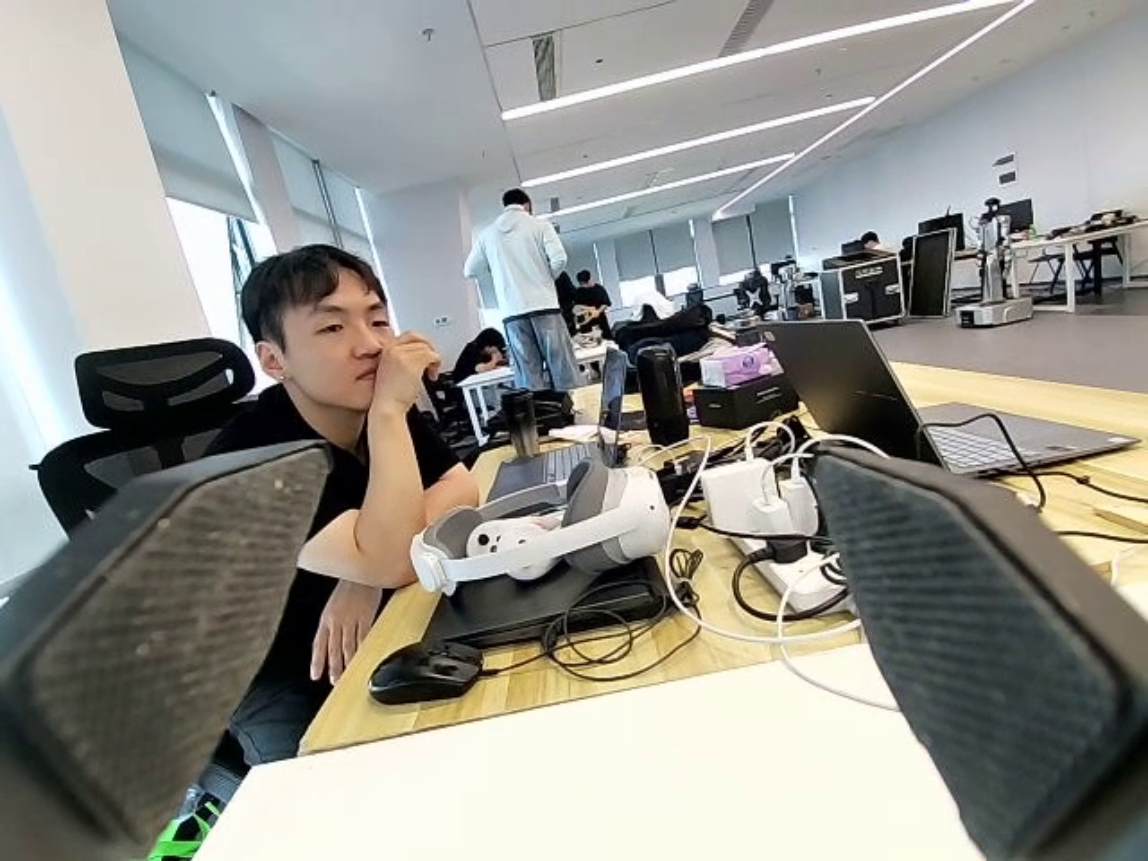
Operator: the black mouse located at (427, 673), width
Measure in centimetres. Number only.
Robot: 5.2
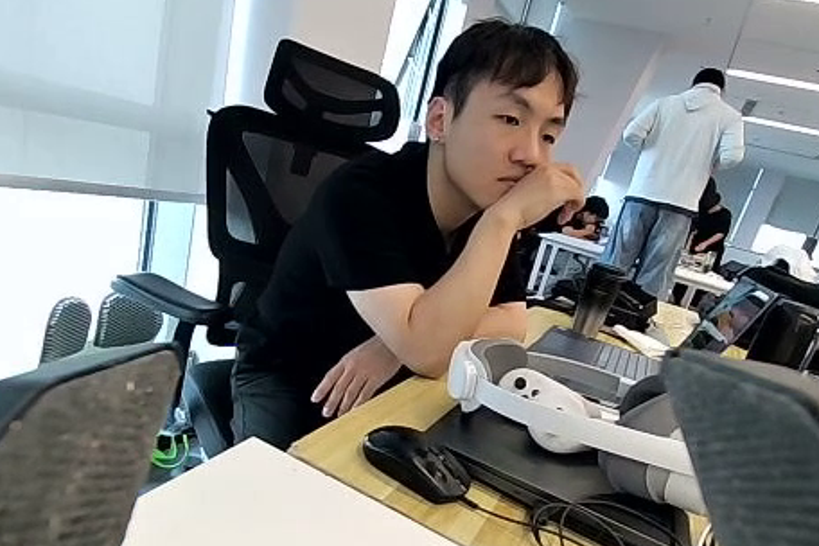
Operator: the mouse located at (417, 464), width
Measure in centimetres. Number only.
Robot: 4.2
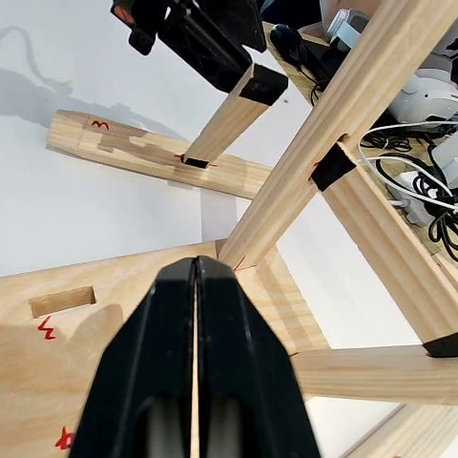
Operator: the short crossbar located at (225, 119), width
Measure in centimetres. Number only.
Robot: 2.8
